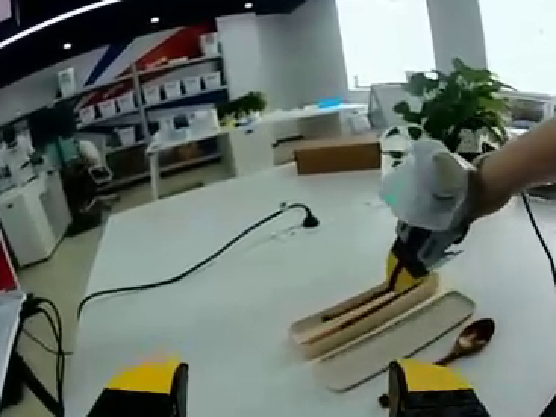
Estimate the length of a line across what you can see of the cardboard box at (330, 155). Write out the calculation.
True span ~ 30.3 cm
Opposite edges: (294, 158), (380, 153)
Span in pixels = sqrt((380 - 294)**2 + (158 - 153)**2) = 86 px
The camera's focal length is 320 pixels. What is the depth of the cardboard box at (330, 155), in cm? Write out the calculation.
Distance from the camera = focal length * true span / span in pixels = 320 * 30.3 / 86 = 112.7 cm
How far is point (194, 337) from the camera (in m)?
0.437
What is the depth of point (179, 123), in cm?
508.9
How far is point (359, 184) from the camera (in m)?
0.968
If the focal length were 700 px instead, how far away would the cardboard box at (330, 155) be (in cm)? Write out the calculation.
Distance from the camera = focal length * true span / span in pixels = 700 * 30.3 / 86 = 246.6 cm
